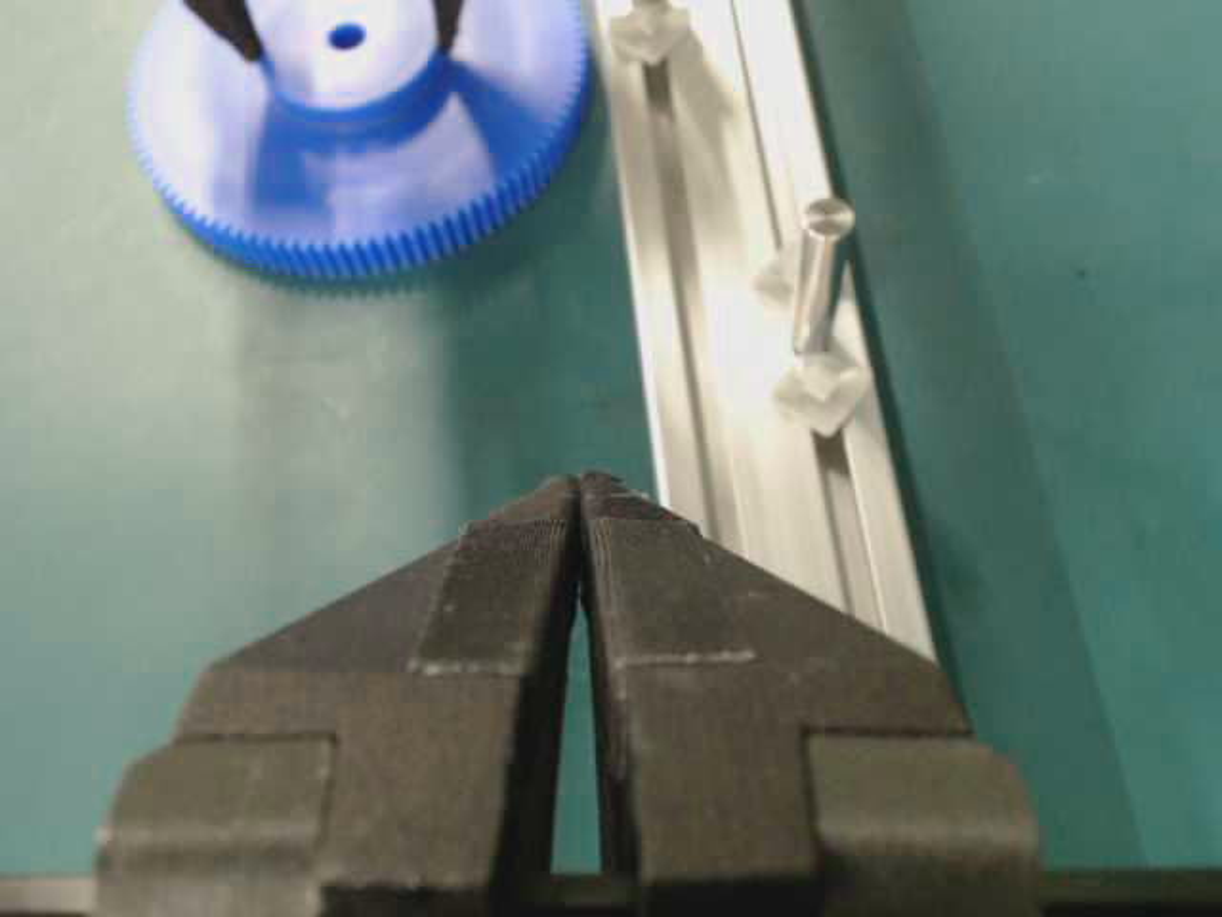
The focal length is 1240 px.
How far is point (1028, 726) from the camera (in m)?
0.298
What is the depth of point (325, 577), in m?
0.329
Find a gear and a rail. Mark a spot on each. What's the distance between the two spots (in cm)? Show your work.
Gear: pixel (365, 191), depth ~ 36.5 cm
Rail: pixel (707, 344), depth ~ 33.4 cm
Gap in the image plane ~ 10.9 cm
Depth gap = 36.5 - 33.4 = 3.1 cm
Straight-line distance = sqrt(gap in the image plane**2 + depth gap**2) = sqrt(10.9**2 + 3.1**2) = 11.3 cm
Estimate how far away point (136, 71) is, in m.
0.400
